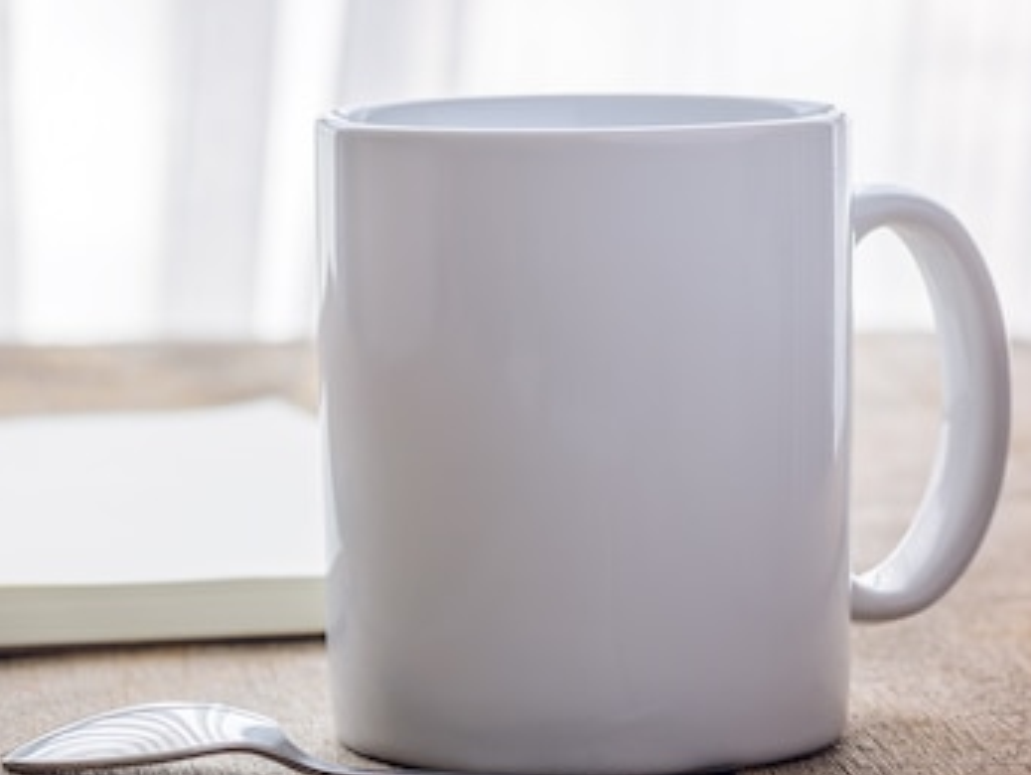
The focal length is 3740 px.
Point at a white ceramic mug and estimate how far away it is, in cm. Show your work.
Pixel: (615, 430)
Edge pixels: (591, 770), (645, 96)
Span in pixels = sqrt((645 - 591)**2 + (770 - 96)**2) = 676 px
Physical span ~ 10.0 cm
Depth = focal length * physical span / span in pixels = 3740 * 10.0 / 676 = 55.3 cm
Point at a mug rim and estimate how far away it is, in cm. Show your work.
Pixel: (579, 111)
Edge pixels: (323, 117), (835, 111)
Span in pixels = sqrt((835 - 323)**2 + (117 - 111)**2) = 512 px
Physical span ~ 8.2 cm
Depth = focal length * physical span / span in pixels = 3740 * 8.2 / 512 = 59.9 cm
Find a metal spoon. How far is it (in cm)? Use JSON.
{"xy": [278, 746], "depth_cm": 56.1}
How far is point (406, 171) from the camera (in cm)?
55.0
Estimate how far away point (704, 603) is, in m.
0.557
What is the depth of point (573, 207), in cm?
54.2
